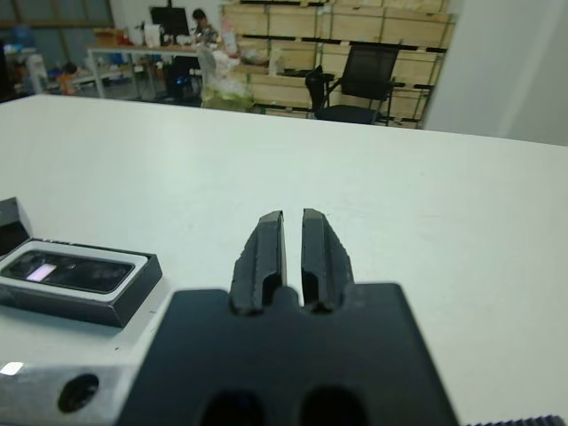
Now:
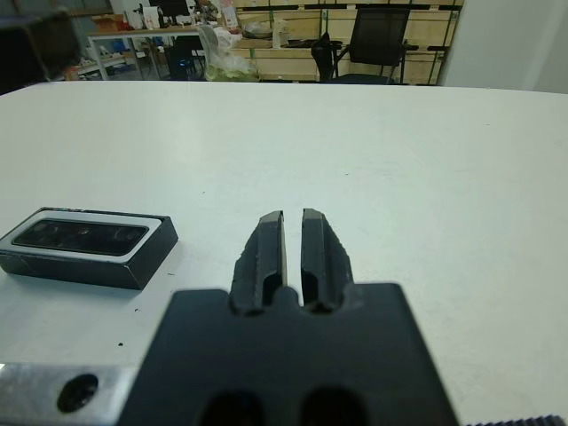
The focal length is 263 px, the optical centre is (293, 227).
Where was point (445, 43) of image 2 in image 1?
[430, 83]
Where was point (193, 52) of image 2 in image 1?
[191, 71]
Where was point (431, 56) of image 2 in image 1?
[417, 93]
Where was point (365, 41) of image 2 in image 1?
[356, 75]
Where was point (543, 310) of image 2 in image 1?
[498, 361]
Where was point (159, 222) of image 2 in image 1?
[145, 259]
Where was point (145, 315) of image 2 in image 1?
[125, 355]
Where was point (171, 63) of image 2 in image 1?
[168, 80]
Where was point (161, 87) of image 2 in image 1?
[156, 111]
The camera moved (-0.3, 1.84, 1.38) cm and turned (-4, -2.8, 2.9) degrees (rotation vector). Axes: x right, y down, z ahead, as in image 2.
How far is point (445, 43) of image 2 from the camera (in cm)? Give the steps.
Same point in image 1: (430, 83)
Lens distortion: small
With the camera's turn undone = (430, 83) rotated by (4, 2.8, -2.9) degrees = (445, 46)
Parallax in y = 46 - 43 = 3 px, too small to triangulate
Depth ≈ 214.6 cm
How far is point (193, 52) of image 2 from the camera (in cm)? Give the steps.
Same point in image 1: (191, 71)
Lens distortion: small
With the camera's turn undone = (191, 71) rotated by (4, 2.8, -2.9) degrees = (193, 54)
Parallax in y = 54 - 52 = 2 px, too small to triangulate
Depth ≈ 328.7 cm
